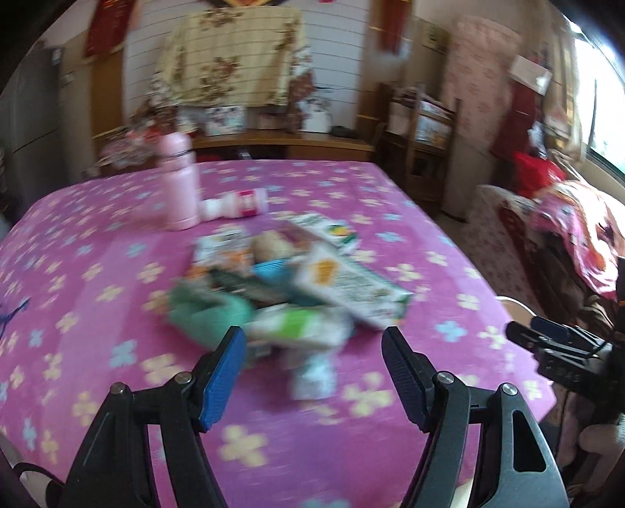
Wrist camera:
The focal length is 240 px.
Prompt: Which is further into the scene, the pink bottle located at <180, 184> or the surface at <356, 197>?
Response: The surface at <356, 197>, by depth.

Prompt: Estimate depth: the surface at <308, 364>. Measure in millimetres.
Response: I'd estimate 191 mm.

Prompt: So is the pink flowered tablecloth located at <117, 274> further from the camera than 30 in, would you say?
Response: no

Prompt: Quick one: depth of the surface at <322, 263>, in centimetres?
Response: Somewhere near 22.4 cm.

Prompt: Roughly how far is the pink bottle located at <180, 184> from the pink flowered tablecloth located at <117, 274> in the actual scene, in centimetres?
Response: They're about 17.4 cm apart.

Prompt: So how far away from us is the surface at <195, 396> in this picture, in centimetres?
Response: Roughly 6.6 cm from the viewpoint.

